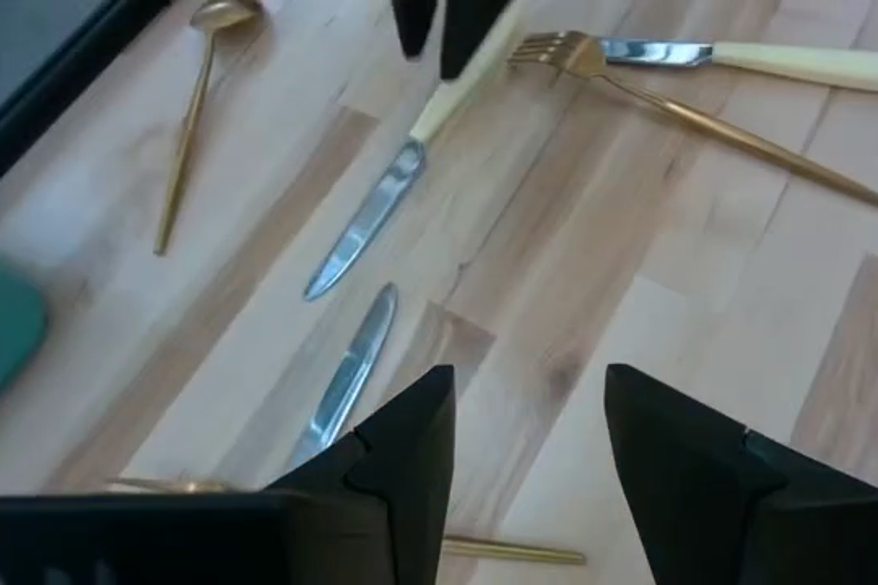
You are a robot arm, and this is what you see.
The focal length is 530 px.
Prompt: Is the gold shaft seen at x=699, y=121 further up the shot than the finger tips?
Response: yes

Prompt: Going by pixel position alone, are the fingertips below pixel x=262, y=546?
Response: no

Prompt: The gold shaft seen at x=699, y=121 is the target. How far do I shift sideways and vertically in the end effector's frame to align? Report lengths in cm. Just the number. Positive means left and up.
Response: [-10.5, 4.8]

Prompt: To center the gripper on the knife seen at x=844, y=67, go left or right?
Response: right

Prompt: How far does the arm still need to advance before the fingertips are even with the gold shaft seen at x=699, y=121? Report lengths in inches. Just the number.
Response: 7.8

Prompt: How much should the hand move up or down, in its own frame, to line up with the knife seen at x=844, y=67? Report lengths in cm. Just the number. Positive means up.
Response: 7.5

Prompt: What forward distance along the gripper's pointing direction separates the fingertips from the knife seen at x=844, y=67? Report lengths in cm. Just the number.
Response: 19.7

